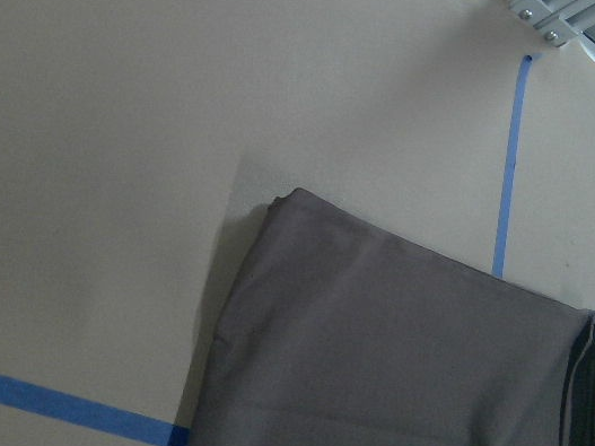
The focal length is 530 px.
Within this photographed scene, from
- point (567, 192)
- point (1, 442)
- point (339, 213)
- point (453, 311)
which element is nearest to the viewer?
point (1, 442)

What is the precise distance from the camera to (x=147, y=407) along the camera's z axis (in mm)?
233

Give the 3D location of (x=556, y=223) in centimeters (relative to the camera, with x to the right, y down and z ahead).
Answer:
(20.1, 0.0, 40.8)

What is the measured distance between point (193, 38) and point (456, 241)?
0.208 metres

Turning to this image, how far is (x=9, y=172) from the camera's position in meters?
0.224

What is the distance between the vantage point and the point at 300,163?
11.81 inches

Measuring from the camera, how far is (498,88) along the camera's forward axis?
1.337ft

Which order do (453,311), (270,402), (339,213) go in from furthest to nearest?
(453,311) > (339,213) > (270,402)

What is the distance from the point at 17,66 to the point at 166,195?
0.286ft

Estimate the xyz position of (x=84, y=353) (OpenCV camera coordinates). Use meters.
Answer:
(-0.091, 0.056, 0.224)

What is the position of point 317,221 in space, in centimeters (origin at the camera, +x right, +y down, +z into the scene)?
(1.1, -0.1, 29.5)

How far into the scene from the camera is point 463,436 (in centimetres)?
31.8

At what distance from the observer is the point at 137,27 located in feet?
0.876

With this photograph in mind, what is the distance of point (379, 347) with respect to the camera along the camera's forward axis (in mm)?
300

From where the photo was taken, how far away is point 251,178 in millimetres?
282

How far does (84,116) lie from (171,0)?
0.085 metres

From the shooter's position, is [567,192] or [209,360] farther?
[567,192]

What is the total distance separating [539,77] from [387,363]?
28.7cm

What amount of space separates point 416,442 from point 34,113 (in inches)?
10.29

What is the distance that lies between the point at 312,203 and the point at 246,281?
0.061 metres

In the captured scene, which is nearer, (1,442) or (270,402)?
(1,442)

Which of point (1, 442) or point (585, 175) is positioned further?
point (585, 175)

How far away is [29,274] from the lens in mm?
220
